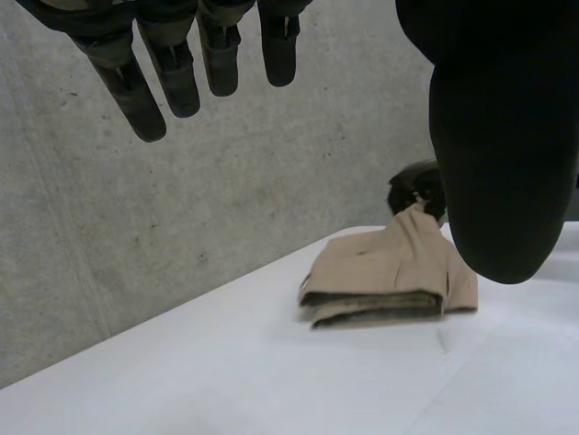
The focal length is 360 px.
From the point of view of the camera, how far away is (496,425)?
0.259m

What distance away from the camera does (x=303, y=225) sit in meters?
0.928

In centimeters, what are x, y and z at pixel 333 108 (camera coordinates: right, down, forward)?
(12.1, -30.1, 100.1)

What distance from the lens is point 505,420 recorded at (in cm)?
26.2

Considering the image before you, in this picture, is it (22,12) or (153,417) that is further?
(22,12)

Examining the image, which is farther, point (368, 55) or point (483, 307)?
point (368, 55)

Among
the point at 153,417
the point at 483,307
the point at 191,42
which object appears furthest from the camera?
the point at 191,42

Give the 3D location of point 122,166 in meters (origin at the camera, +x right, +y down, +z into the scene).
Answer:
(-0.308, -0.094, 0.666)

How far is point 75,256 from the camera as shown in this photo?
2.024ft

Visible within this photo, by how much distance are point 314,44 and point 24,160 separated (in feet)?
2.389

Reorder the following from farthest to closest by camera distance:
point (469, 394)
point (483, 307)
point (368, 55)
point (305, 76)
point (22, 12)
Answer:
point (368, 55) → point (305, 76) → point (22, 12) → point (483, 307) → point (469, 394)

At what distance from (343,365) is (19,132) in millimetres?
600

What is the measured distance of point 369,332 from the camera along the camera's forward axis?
1.404ft

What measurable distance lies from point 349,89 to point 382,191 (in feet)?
1.058

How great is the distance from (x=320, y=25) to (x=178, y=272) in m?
0.746

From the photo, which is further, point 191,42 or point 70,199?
point 191,42

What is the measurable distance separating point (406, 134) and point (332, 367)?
39.19 inches

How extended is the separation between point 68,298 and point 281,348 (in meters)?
0.401

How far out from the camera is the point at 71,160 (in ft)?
2.023

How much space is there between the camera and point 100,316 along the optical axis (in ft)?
2.094

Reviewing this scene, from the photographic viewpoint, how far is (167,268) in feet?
2.340

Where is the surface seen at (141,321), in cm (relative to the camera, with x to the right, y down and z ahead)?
(-28.0, 19.7, 68.0)

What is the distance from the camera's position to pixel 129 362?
1.696 ft
